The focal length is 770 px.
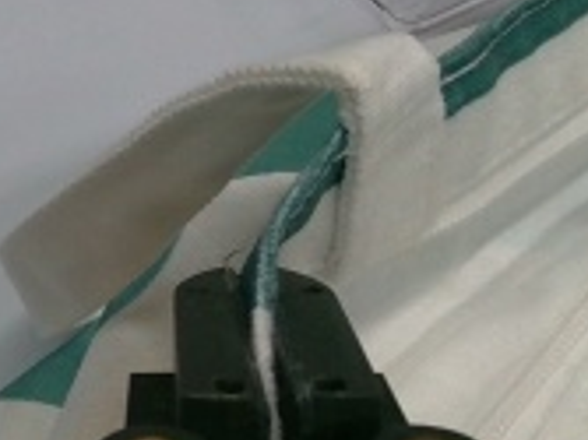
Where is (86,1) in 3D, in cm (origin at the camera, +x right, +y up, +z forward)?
(-7.8, 8.2, 28.6)

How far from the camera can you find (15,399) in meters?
0.176

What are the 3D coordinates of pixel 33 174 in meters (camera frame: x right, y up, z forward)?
(-0.082, 0.015, 0.234)

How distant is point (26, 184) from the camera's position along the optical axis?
23.0cm

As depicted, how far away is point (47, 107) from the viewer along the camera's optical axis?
25.1 centimetres

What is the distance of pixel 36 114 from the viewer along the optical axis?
248mm

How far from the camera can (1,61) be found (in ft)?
0.843

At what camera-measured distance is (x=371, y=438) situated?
7.7 centimetres

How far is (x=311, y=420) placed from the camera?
77 millimetres

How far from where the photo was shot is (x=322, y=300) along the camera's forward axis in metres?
0.100

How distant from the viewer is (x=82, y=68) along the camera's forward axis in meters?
0.266

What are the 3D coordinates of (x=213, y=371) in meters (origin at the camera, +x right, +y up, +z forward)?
(-0.009, -0.017, 0.083)
